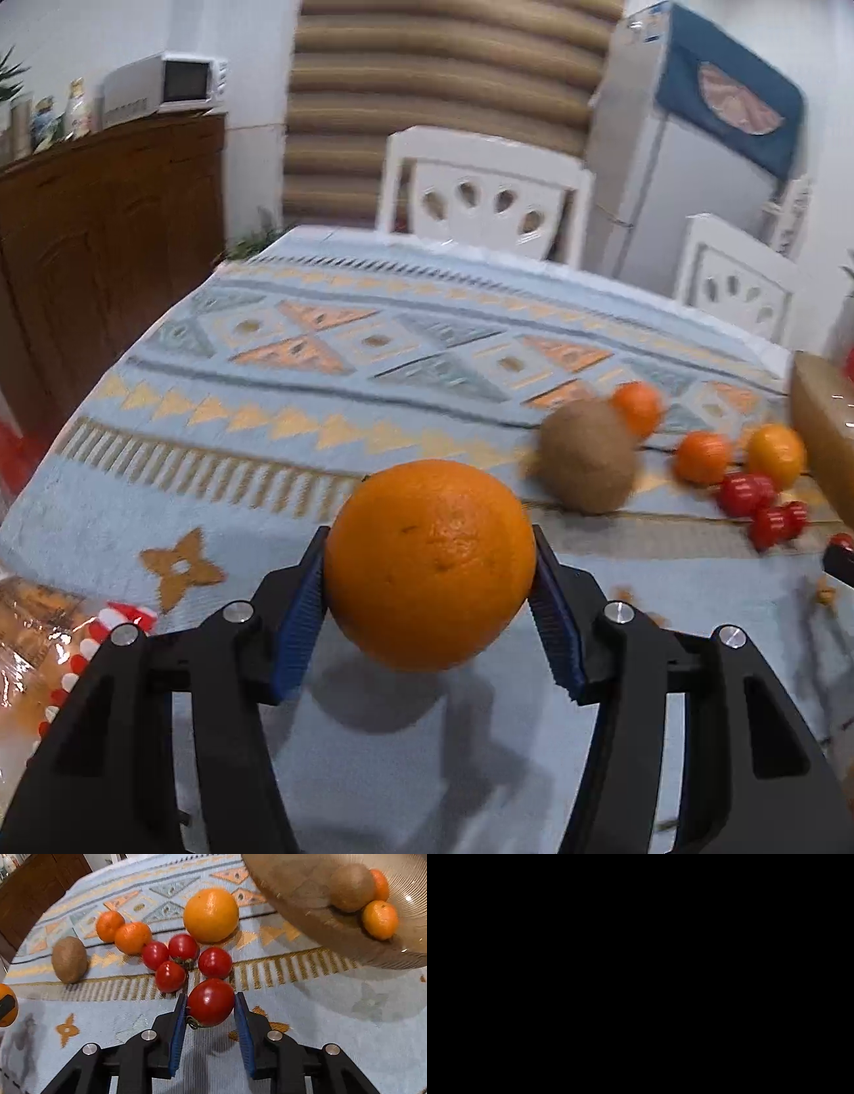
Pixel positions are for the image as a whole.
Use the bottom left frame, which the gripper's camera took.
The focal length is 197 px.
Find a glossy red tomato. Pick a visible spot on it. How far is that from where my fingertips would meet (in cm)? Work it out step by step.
Where the fingertips would meet: at (209, 1005), depth ~ 12.9 cm
Glossy red tomato: at (211, 1002), depth ~ 10.9 cm
Forward = object depth - fingertip depth = 10.9 - 12.9 = -2.0 cm
Right of the fingertips ~ 0.0 cm
Down from the fingertips ~ -0.7 cm
Straight-line distance = sqrt(forward**2 + right**2 + down**2) = sqrt((-2.0)**2 + 0.0**2 + (-0.7)**2) = 2.1 cm
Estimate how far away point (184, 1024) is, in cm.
10.3
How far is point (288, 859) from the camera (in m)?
0.241
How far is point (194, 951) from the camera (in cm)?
18.5
